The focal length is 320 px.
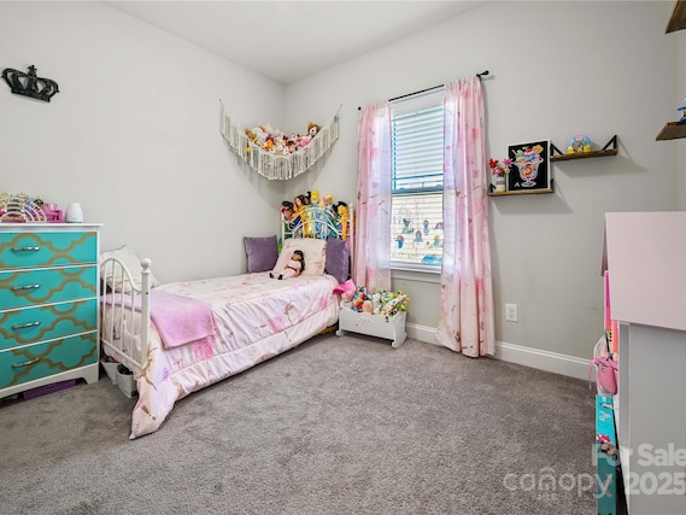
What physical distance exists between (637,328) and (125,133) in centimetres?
323

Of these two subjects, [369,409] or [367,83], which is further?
[367,83]

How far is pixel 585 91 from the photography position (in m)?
2.19

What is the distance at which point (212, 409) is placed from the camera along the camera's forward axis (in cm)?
177

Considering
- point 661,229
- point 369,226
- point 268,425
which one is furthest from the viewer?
point 369,226

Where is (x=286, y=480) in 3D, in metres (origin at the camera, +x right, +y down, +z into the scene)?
(-0.23, 0.88, 1.27)

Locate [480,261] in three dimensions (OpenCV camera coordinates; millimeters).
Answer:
(1055, 28, 2545)

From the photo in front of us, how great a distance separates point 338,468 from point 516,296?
1.84 m

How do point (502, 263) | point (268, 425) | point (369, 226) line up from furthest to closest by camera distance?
point (369, 226) > point (502, 263) > point (268, 425)

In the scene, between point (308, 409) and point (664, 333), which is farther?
point (308, 409)

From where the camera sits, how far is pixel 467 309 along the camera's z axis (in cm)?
258

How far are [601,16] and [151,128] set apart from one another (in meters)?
3.34

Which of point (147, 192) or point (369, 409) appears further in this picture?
point (147, 192)

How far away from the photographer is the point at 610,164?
2117 millimetres

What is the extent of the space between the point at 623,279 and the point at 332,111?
3201 mm

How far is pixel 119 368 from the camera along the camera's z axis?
1.95 meters

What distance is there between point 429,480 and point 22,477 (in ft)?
5.29

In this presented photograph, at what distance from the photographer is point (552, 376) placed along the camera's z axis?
2.25 metres

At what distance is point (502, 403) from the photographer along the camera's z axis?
6.18 feet

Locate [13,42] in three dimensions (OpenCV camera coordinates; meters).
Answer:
(-2.13, -1.39, 2.01)

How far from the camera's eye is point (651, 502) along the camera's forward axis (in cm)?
88

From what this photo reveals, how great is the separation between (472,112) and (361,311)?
6.09 feet

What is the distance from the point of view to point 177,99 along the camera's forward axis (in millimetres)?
2863
